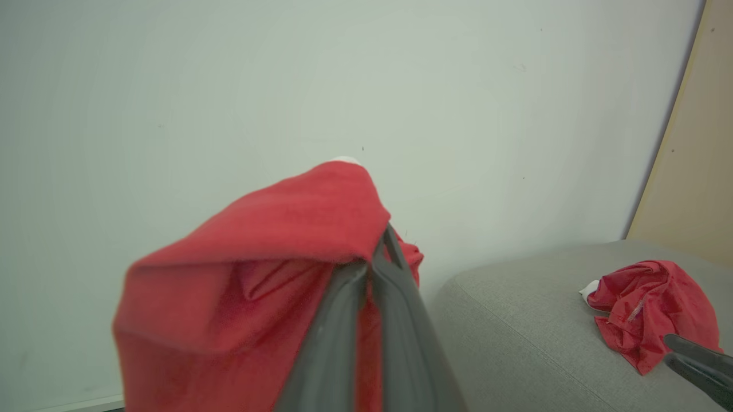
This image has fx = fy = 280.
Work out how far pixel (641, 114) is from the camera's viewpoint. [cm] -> Roughly 104.9 centimetres.
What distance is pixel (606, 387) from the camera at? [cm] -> Roughly 39.5 centimetres.
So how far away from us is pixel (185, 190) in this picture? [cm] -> Roughly 47.5 centimetres.
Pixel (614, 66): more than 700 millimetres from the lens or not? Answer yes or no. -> Yes.
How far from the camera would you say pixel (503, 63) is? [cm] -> Roughly 67.9 centimetres.
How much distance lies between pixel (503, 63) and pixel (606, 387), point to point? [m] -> Roughly 0.705 metres.
